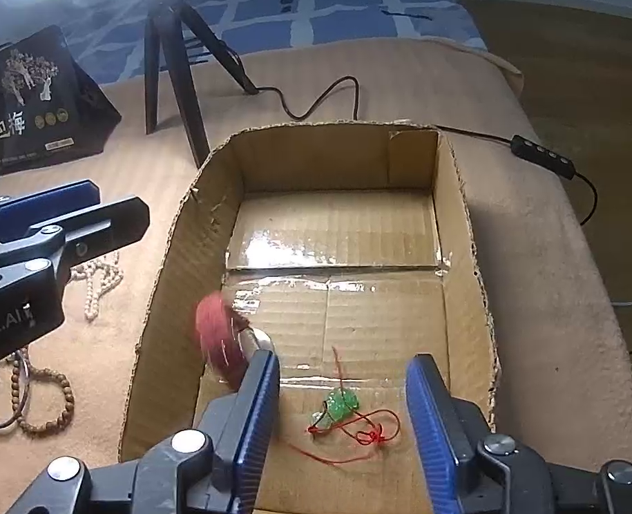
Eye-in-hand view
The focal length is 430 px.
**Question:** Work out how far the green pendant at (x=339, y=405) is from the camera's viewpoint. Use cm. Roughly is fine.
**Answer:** about 23 centimetres

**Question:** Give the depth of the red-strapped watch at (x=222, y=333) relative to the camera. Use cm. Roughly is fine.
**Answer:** about 21 centimetres

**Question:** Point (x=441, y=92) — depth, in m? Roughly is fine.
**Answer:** about 0.42 metres

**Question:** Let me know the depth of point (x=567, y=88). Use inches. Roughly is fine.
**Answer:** about 37 inches

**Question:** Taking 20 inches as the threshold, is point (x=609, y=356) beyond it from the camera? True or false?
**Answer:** false

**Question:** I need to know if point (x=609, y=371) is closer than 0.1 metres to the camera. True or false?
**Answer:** false

